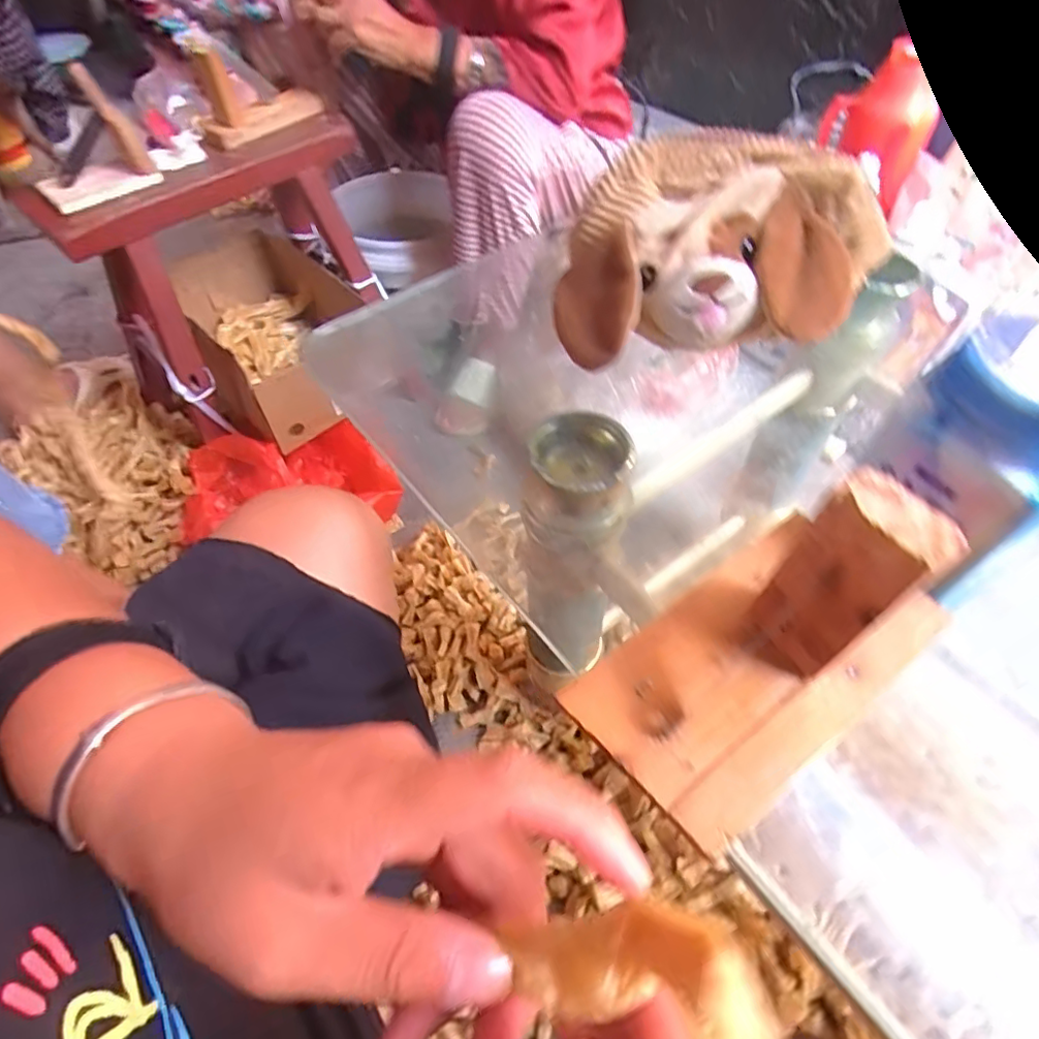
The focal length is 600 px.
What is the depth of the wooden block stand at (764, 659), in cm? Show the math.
Opposite edges: (634, 781), (921, 499)
Physical size ≈ 15.9 cm
Apparent size = √((921 − 634)² + (781 − 499)²) = 402 px
Distance = focal length × physical size ÷ apparent size = 600 × 15.9 ÷ 402 = 23.7 cm
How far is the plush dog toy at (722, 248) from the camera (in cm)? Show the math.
Opposite edges: (554, 289), (890, 245)
Physical size ≈ 23.8 cm
Apparent size = √((890 − 554)² + (289 − 245)²) = 339 px
Distance = focal length × physical size ÷ apparent size = 600 × 23.8 ÷ 339 = 42.1 cm
